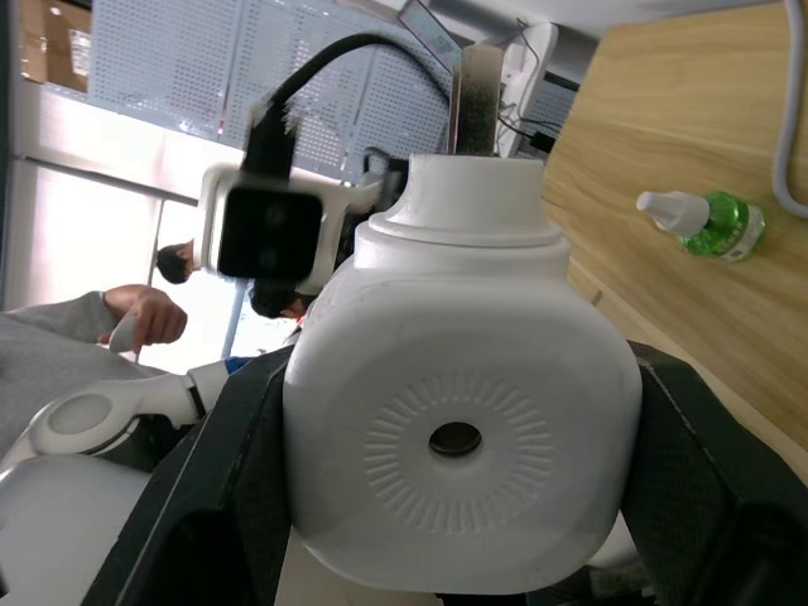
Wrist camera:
**Question:** On which side should I place a label so it sits over the green liquid bottle near (716, 226), left or right?
**Answer:** right

**Question:** Would the white cap near (679, 213) be in the half of this photo touching the neighbouring image if the neighbour went on the left?
**Answer:** no

**Question:** To drag the white cap near (679, 213) away from the centre of the photo, which way should it be pulled, right or left?
**Answer:** right

**Question:** Would turning the camera right reduce the error in centring the green liquid bottle near (716, 226)?
**Answer:** yes

